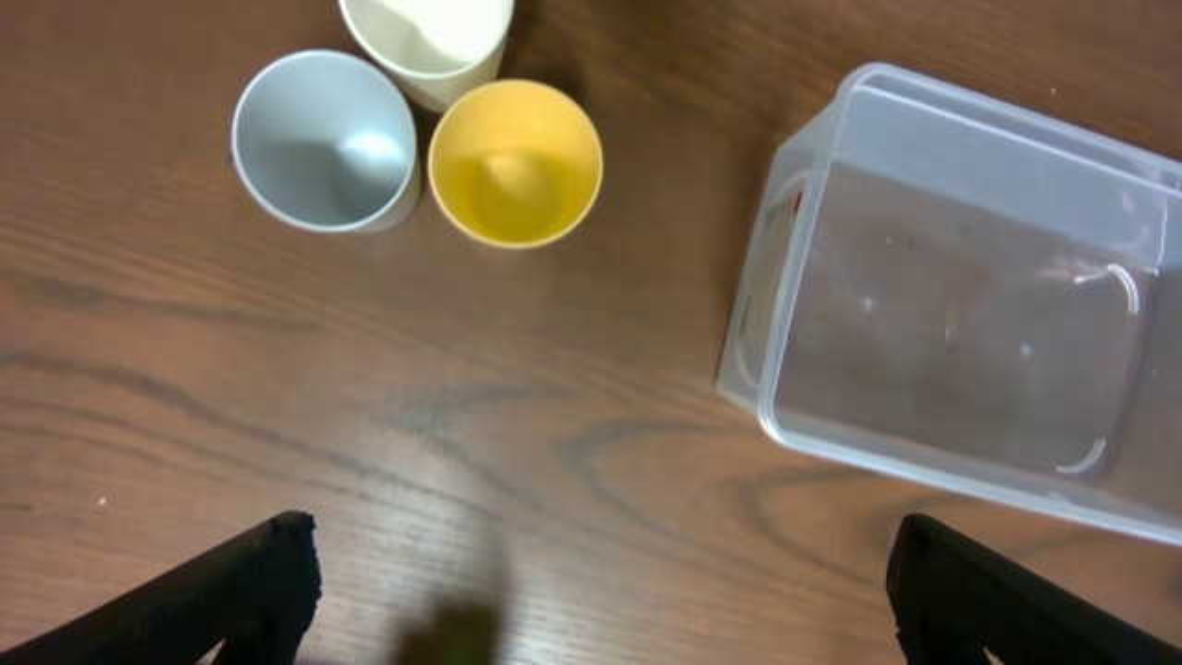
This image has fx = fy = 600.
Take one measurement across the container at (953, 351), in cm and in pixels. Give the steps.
Actual span: about 19.1 cm
Edge pixels: (942, 486), (1035, 113)
Apparent span = sqrt((1035 - 942)^2 + (486 - 113)^2) = 384 px
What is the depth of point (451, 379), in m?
0.347
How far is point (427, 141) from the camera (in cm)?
34.1
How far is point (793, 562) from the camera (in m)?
0.380
